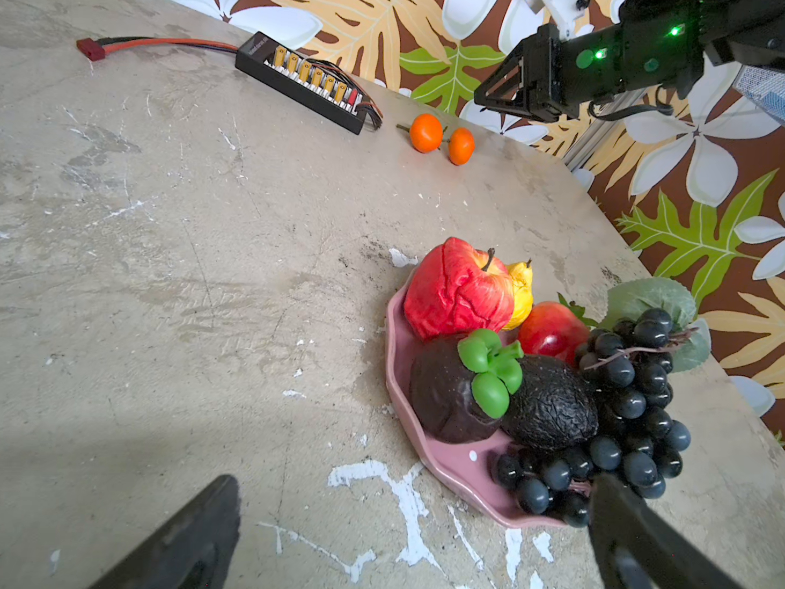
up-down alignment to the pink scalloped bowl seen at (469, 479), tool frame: Down 108 millimeters
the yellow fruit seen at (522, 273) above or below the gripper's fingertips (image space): Above
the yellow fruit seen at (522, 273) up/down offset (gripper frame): Down 26 millimeters
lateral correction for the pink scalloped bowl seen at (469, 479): Right 34 millimeters
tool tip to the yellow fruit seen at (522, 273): 213 millimeters
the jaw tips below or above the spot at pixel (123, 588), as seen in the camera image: Above
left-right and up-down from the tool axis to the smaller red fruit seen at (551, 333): Right 109 millimeters and down 68 millimeters
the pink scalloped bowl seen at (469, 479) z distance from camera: 223 millimeters
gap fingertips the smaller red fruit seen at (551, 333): 222 millimeters
